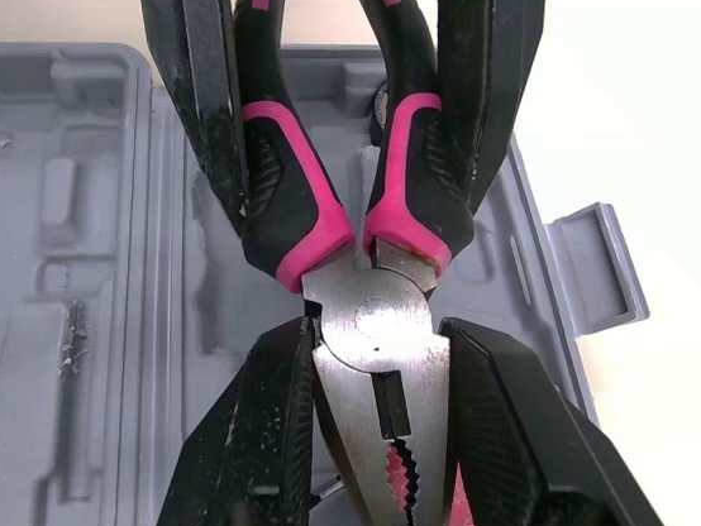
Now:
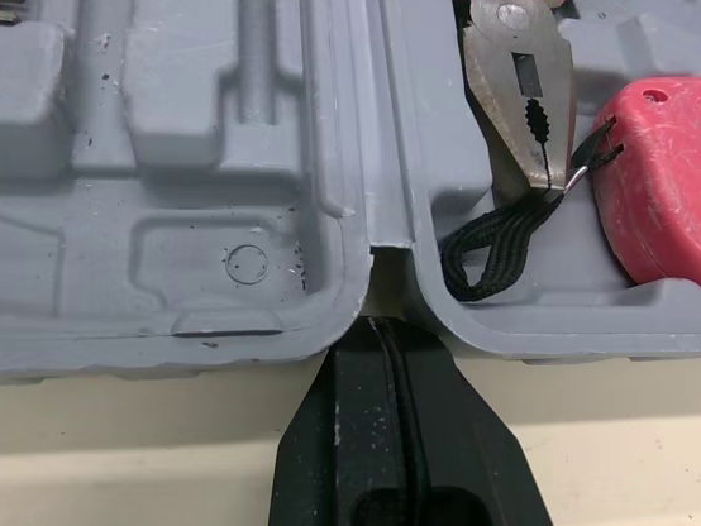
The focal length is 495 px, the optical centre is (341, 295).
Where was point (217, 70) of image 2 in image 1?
[36, 478]
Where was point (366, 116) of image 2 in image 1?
[142, 508]
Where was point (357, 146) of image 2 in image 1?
out of view
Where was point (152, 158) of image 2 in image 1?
out of view
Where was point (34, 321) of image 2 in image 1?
out of view
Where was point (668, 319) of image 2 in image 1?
out of view
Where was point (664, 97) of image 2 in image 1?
hidden
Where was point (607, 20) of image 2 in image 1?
hidden
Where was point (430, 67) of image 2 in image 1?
hidden
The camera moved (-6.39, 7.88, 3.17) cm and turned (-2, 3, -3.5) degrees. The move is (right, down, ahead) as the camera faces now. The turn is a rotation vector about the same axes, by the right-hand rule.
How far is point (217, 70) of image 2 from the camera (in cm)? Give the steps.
In image 1: (36, 478)
Lens distortion: small
With the camera's turn undone = (36, 478) rotated by (2, -3, 3.5) degrees = (-8, 445)
Disparity in y = 445 - 70 = 375 px
Pixels from centre = 445 - 295 = 150 px
Depth = (focal length * move down - pixels from centre * move ahead) / disparity = (495 * 7.88 - 150 * 3.17) / 375 = (3900.6 - 475.5) / 375 = 3425.1 / 375 = 9.1 cm
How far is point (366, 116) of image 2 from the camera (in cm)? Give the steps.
In image 1: (142, 508)
Lens distortion: small
With the camera's turn undone = (142, 508) rotated by (2, -3, 3.5) degrees = (102, 479)
Disparity in y = 479 - 116 = 363 px
Pixels from centre = 479 - 295 = 184 px
Depth = (focal length * move down - pixels from centre * move ahead) / disparity = (495 * 7.88 - 184 * 3.17) / 363 = (3900.6 - 583.28) / 363 = 3317.32 / 363 = 9.1 cm
